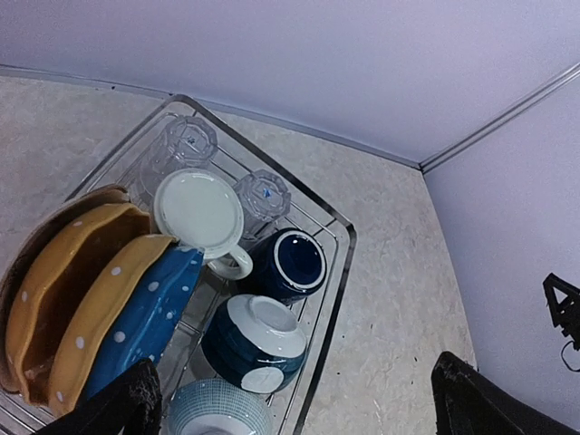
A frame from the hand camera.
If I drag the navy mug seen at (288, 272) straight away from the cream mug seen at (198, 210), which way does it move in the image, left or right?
right

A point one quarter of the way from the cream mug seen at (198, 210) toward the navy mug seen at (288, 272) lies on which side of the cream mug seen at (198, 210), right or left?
right

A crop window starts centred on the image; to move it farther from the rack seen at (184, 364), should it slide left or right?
right

